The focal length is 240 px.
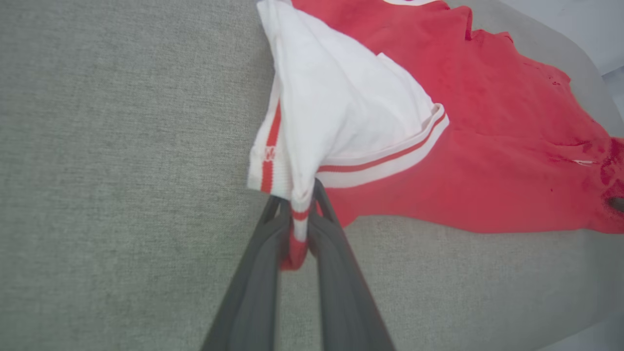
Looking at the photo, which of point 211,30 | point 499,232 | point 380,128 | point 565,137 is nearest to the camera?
point 380,128

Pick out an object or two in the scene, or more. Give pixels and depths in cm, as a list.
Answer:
- garment [487, 146]: 21.2 cm

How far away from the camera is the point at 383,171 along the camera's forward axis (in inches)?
4.70

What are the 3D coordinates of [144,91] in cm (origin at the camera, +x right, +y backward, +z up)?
(-10.5, -14.8, 4.8)

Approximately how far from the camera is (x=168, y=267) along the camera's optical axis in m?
0.131

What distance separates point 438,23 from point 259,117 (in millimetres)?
201

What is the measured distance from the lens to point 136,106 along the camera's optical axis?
0.144 metres

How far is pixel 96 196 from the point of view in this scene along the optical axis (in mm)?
127

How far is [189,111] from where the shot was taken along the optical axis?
153mm

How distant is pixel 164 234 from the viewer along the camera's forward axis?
13.3 centimetres

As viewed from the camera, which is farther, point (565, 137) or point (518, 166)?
point (565, 137)

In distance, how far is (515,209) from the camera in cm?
22.1

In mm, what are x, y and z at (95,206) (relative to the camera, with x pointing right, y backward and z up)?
(-116, -125, -21)

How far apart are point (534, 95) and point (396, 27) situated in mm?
188

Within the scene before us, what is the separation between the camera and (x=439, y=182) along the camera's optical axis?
7.52 inches

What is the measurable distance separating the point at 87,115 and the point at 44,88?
32mm

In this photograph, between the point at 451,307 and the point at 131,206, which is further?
the point at 451,307

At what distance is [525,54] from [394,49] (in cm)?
26.2
